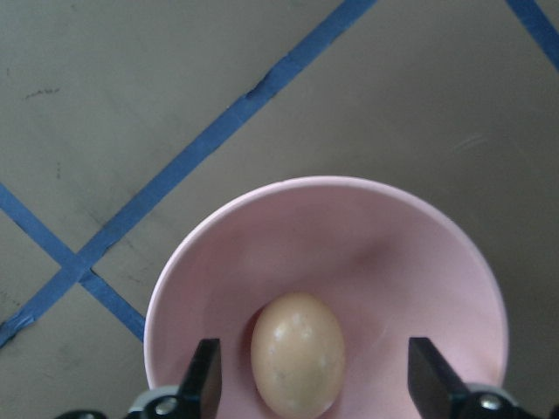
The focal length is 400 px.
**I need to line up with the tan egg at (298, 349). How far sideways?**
Left: 5 millimeters

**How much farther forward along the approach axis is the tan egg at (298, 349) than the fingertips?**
10 millimeters

